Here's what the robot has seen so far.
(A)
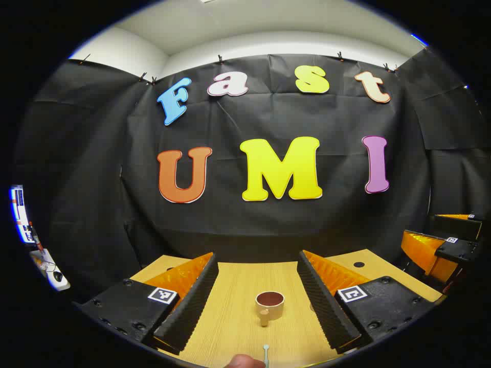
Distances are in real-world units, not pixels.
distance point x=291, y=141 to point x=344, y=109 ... 34 cm.
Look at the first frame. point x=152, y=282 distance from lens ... 8 cm.
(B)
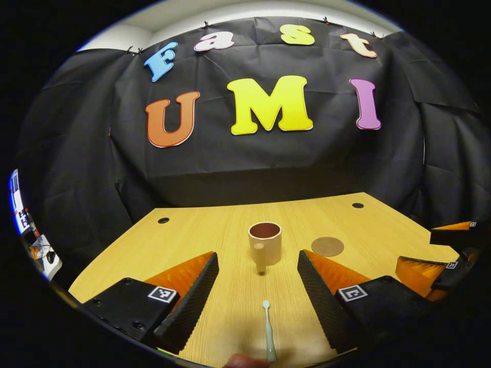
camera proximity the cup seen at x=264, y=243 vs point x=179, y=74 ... The cup seen at x=264, y=243.
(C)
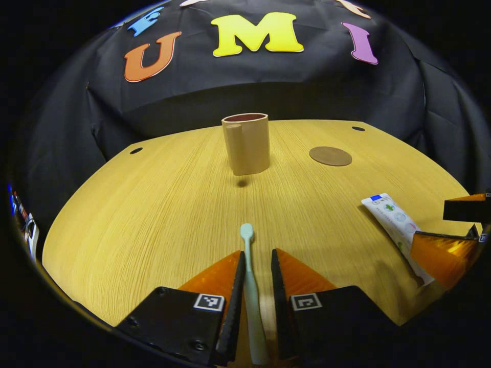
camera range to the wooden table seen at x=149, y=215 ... 19 cm.
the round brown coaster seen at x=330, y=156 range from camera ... 27 cm.
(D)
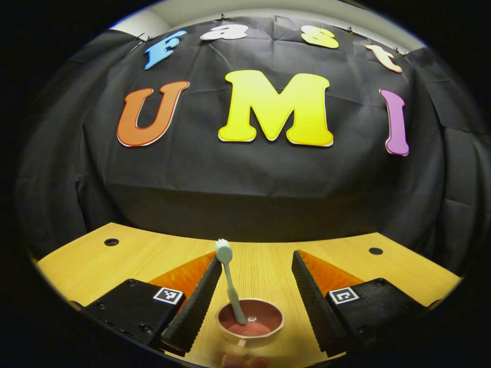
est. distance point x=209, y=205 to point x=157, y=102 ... 42 cm.
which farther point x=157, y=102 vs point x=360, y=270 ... Point x=157, y=102.
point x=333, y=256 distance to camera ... 32 cm.
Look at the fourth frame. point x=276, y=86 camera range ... 38 cm.
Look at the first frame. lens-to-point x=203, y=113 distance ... 71 cm.
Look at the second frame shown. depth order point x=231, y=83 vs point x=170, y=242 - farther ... Point x=231, y=83.
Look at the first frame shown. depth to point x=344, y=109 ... 58 cm.
